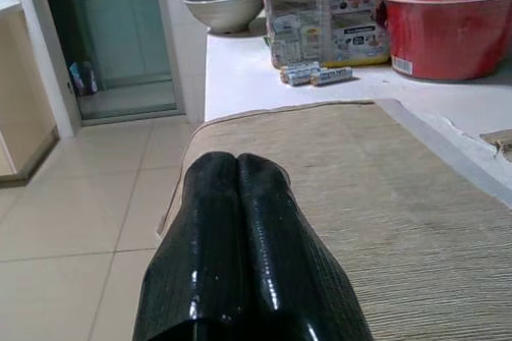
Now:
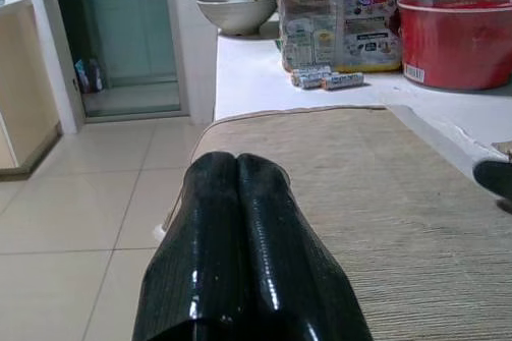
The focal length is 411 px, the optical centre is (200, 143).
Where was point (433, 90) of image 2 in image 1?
[421, 81]
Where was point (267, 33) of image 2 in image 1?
[256, 29]
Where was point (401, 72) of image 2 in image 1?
[390, 65]
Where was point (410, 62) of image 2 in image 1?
[398, 54]
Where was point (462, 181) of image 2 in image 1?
[450, 175]
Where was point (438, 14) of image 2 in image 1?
[423, 6]
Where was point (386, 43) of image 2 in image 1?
[373, 36]
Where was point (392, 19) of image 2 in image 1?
[378, 12]
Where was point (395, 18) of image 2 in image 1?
[381, 11]
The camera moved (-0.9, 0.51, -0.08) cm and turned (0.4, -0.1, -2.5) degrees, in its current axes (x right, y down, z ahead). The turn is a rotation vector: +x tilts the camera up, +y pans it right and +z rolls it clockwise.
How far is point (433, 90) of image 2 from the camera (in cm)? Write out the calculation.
Same point in image 1: (421, 81)
Lens distortion: small
Without the rotation = (421, 81) rotated by (-0.4, 0.1, 2.5) degrees = (424, 94)
Parallax in x = 424 - 433 = -9 px, too small to triangulate
Depth ≈ 43.9 cm
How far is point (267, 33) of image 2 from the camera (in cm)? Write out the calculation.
Same point in image 1: (256, 29)
Lens distortion: small
Without the rotation = (256, 29) rotated by (-0.4, 0.1, 2.5) degrees = (261, 35)
Parallax in x = 261 - 267 = -6 px, too small to triangulate
Depth ≈ 75.0 cm
